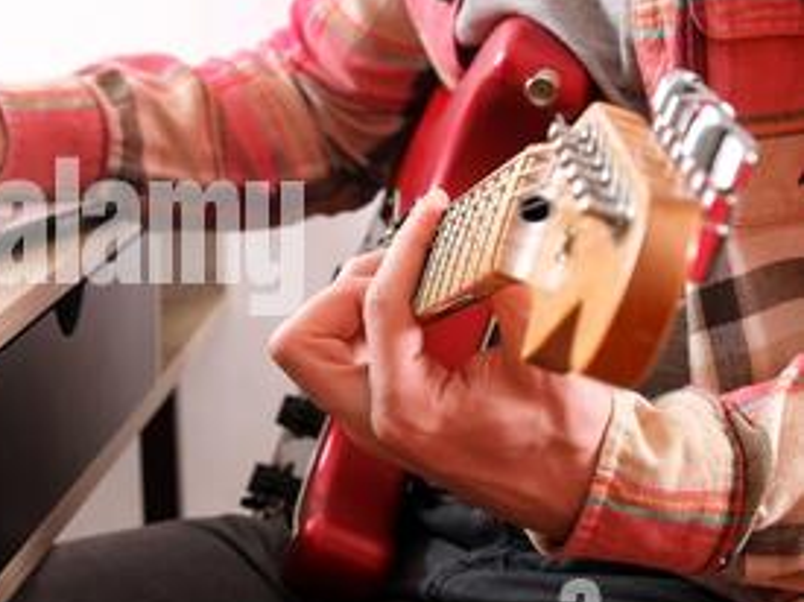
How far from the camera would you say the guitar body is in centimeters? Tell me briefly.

Depth: 176cm.

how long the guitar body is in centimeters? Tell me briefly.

Somewhere around 42cm.

